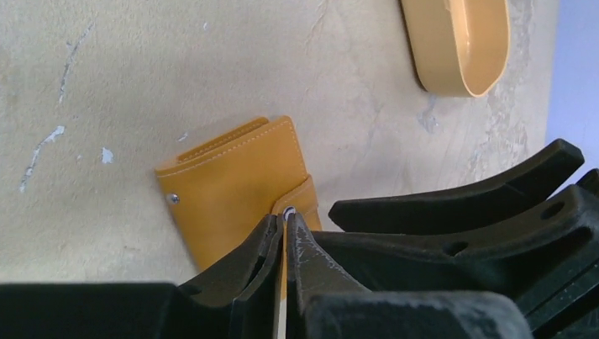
[INFO] the spot at pixel [437, 251] vs the spot at pixel [197, 45] farther: The spot at pixel [197, 45]
[INFO] distance from the spot at pixel [50, 165] to the spot at pixel [197, 45]: 87 mm
[INFO] less depth (the spot at pixel [441, 251] vs the spot at pixel [159, 145]): The spot at pixel [441, 251]
[INFO] spatial distance the spot at pixel [441, 251] to the spot at pixel [514, 113]: 422 mm
[INFO] depth of the spot at pixel [79, 244]: 162 mm
